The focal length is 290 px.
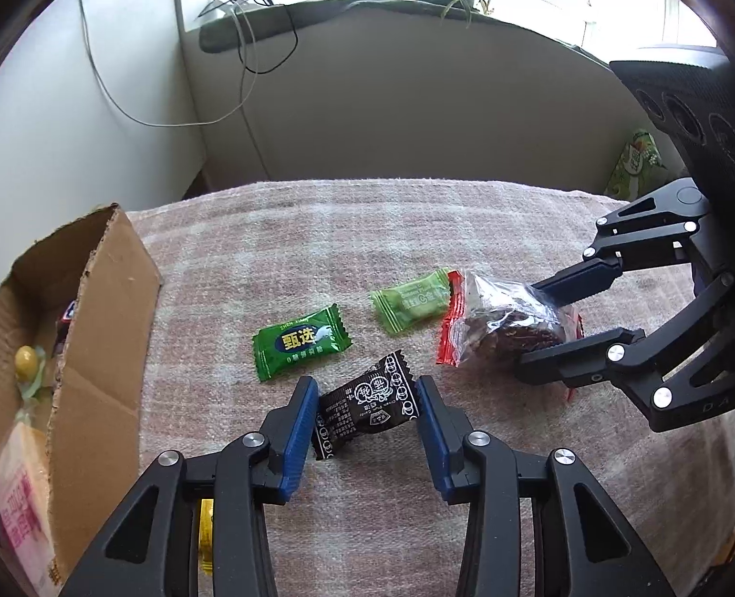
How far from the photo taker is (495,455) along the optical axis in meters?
0.066

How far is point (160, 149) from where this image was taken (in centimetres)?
35.4

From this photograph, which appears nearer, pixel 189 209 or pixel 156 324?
pixel 156 324

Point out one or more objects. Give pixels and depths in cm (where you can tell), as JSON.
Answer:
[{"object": "light green candy", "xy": [412, 302], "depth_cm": 14.7}, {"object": "black candy packet", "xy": [365, 411], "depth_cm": 10.3}, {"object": "pink bread pack", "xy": [19, 492]}, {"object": "cardboard box", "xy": [109, 297]}, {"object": "dark green candy", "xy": [300, 342], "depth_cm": 13.1}, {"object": "yellow-green sweet", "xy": [26, 359]}]

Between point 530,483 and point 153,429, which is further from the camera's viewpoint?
point 153,429

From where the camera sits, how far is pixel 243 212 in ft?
0.648

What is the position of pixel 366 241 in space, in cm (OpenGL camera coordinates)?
(-0.1, 3.5, -17.8)

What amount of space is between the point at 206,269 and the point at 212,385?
7.8 centimetres

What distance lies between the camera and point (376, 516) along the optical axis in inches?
3.57

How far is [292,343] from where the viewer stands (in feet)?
0.429

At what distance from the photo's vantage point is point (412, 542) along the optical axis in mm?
83

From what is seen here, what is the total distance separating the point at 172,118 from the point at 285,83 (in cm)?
22.2

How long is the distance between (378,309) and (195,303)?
0.105 meters

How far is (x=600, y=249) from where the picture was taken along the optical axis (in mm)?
113

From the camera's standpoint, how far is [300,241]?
0.177 meters

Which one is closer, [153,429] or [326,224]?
[153,429]

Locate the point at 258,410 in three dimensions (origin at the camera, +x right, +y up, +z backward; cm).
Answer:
(-4.8, -4.9, -11.7)

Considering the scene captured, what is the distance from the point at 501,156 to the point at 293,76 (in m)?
0.493
